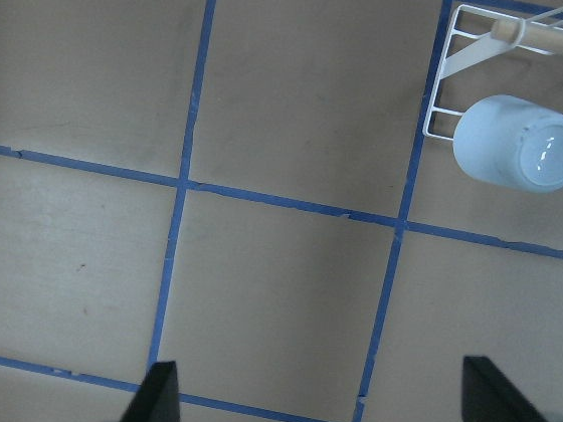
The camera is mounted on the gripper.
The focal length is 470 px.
| depth of the surface at (x=179, y=210) | 20.0 in |
| the surface at (x=335, y=54) or the surface at (x=556, y=176) in front | The surface at (x=556, y=176) |
| the surface at (x=365, y=332) depth value | 20.3 in |
| the surface at (x=556, y=176)–the surface at (x=40, y=280) distance | 20.2 in |
| distance from the surface at (x=405, y=38) to the surface at (x=179, y=210) | 11.7 in |
| the surface at (x=405, y=38) z distance from camera | 18.7 in |
| the surface at (x=522, y=218) camera range | 19.4 in |
| the surface at (x=40, y=280) z distance from camera | 20.6 in |
